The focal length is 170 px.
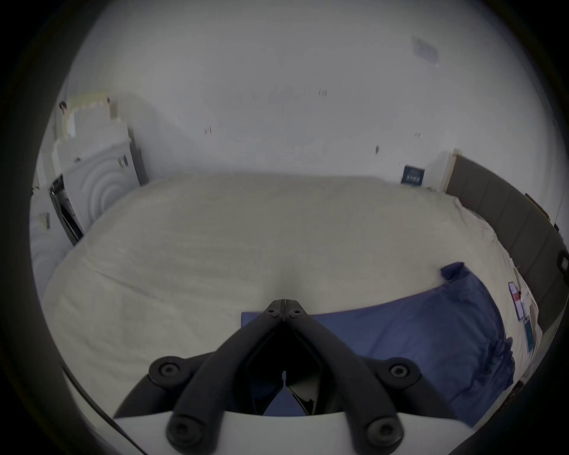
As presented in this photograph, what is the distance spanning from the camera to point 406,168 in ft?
2.739

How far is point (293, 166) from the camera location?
0.910 m

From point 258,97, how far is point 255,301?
3.009 feet

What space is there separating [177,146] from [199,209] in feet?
2.267

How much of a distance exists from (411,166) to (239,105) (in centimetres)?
108.0

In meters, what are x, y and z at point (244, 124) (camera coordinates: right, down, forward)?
(-0.217, -0.562, 0.786)

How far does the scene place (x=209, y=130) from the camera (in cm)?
80.4

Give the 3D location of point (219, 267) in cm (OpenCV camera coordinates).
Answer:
(-13.9, 8.4, 33.5)

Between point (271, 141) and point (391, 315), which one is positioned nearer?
point (391, 315)

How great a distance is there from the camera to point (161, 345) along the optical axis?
186 millimetres

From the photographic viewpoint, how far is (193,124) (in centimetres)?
77.9

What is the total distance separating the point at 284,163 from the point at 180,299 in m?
0.834

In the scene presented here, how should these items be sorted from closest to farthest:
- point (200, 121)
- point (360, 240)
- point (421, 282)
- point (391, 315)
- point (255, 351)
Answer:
1. point (255, 351)
2. point (391, 315)
3. point (421, 282)
4. point (360, 240)
5. point (200, 121)

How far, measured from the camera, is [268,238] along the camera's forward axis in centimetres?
41.2

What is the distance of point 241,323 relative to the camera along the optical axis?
24.1 cm

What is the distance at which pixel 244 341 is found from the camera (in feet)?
0.208

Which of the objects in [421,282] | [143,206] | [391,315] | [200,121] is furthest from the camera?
[200,121]

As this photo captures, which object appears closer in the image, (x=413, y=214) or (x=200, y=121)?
(x=413, y=214)

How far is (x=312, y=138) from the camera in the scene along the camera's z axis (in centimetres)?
81.1

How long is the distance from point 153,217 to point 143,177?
882 millimetres

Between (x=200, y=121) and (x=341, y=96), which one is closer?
(x=341, y=96)

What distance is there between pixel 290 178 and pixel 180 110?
0.811 m

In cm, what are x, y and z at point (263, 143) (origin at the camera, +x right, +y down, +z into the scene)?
(-11.7, -46.6, 84.2)
